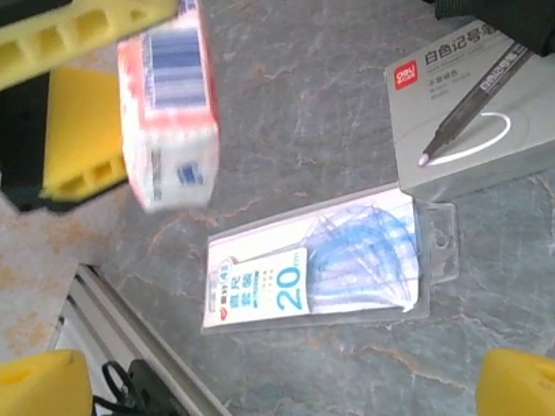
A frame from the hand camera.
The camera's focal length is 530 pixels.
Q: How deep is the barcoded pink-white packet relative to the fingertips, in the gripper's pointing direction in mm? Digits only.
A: 84
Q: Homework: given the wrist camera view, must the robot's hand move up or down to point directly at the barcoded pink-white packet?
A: up
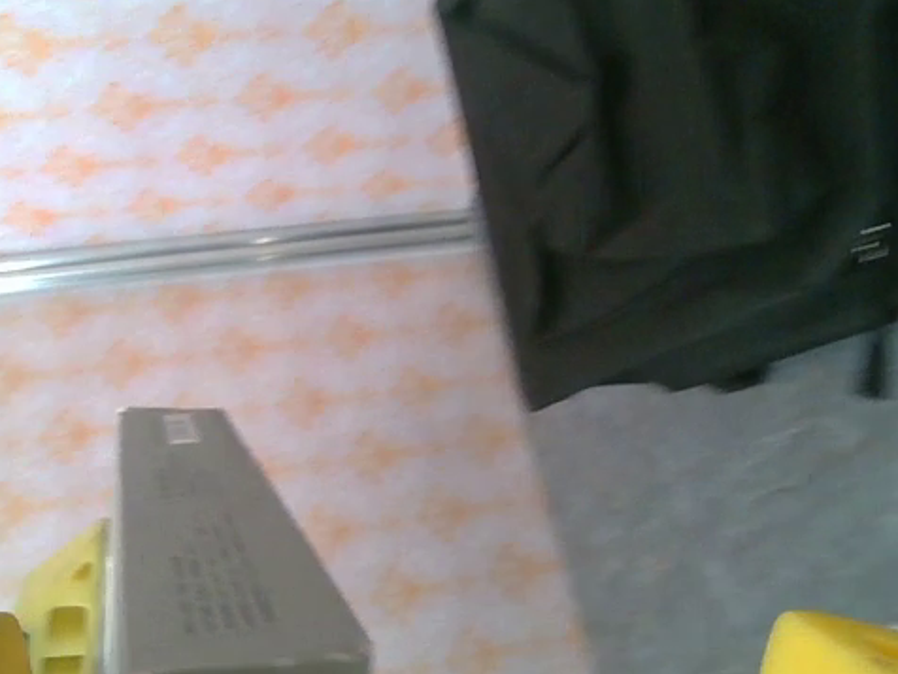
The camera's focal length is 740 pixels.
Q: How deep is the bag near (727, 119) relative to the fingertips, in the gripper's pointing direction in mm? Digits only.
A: 203
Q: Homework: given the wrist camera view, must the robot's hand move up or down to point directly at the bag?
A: up
